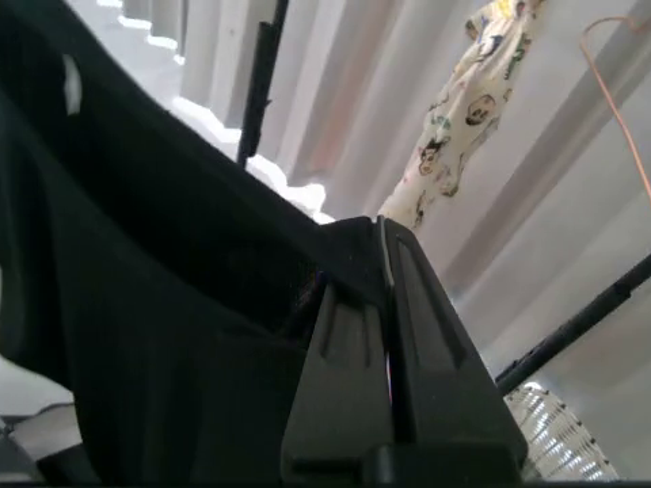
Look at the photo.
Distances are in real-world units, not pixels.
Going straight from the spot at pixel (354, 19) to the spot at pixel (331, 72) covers 0.18 m.
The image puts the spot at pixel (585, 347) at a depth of 1.11 m.
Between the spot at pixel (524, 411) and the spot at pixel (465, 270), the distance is 0.54 m.
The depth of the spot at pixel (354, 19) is 1.24 m.
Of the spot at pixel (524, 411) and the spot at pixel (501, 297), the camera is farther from the spot at pixel (501, 297).
